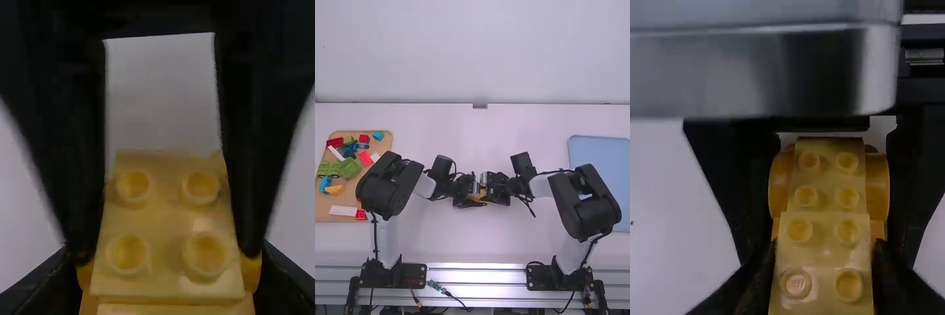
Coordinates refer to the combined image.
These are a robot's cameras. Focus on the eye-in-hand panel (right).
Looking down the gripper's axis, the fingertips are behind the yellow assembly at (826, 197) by 0.012 m.
